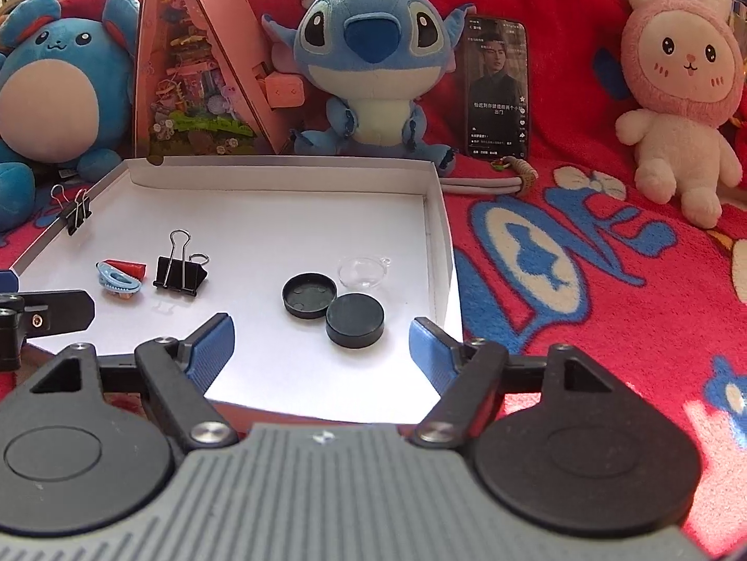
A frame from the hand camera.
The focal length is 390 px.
Q1. Does moving the blue hair clip a short way to the left in the image take it farther from the black round lid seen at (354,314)?
A1. yes

Q2. When a scanner sweeps this picture from top to bottom, does it reach the phone earlier than the blue hair clip?
A2. yes

Q3. If a divider were set up midway between the phone and the black round lid, which compartment would the phone end up in, from the camera's view: right or left?
A3. right

Q4. If the phone and the blue hair clip were both pushed leftward across the camera's view, which of the phone or the blue hair clip would be in the lead?
A4. the blue hair clip

Q5. If the black round lid and the phone were towed in a line straight toward the camera, would the black round lid be in front?
A5. yes

